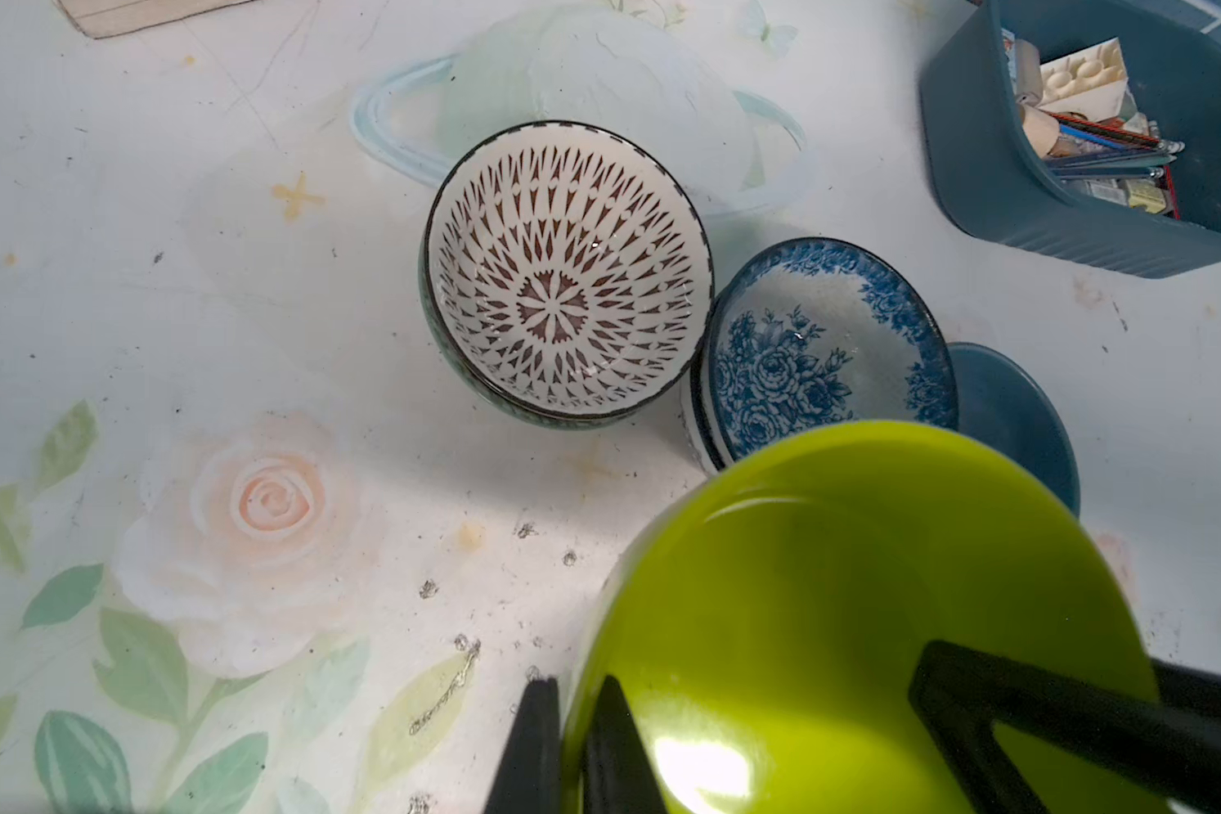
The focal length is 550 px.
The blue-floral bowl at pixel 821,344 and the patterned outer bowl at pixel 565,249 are 13.6 centimeters apart.
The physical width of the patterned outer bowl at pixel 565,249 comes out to 11.5 centimeters.
